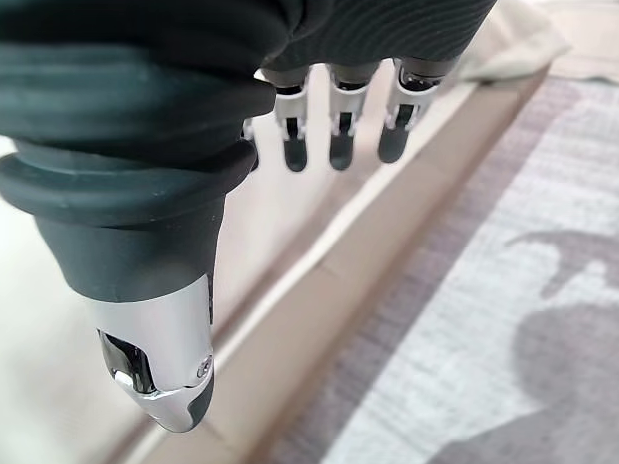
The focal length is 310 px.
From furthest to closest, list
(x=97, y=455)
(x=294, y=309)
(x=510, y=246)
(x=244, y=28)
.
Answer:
(x=510, y=246)
(x=294, y=309)
(x=97, y=455)
(x=244, y=28)

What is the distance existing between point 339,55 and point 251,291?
0.277m

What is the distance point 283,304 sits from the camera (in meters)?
0.358

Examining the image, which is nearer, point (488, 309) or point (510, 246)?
point (488, 309)

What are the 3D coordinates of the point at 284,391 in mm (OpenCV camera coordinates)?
(-26, 163, 315)

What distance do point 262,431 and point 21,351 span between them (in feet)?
0.697

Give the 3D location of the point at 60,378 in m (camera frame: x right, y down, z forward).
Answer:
(-0.196, 0.115, 0.234)

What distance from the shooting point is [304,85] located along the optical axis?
148 millimetres

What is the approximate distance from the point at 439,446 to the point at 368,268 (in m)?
0.261

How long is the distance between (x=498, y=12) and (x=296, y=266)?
51.0 cm

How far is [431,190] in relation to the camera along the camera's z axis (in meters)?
0.438

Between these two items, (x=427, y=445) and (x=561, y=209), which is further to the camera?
(x=561, y=209)

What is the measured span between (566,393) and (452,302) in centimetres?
17.8

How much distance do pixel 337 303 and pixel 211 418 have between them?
6.84 inches

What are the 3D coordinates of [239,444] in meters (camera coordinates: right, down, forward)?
(-0.066, 0.201, 0.287)

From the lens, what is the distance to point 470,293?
0.535 meters

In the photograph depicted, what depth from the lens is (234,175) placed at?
0.199ft

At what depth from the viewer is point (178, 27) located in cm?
4.5

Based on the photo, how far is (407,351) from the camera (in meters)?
0.500

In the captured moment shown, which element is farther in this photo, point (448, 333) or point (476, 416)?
point (448, 333)

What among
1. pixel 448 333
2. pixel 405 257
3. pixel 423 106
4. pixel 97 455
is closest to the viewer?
pixel 423 106

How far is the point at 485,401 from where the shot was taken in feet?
1.419

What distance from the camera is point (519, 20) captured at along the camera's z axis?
52.2 cm
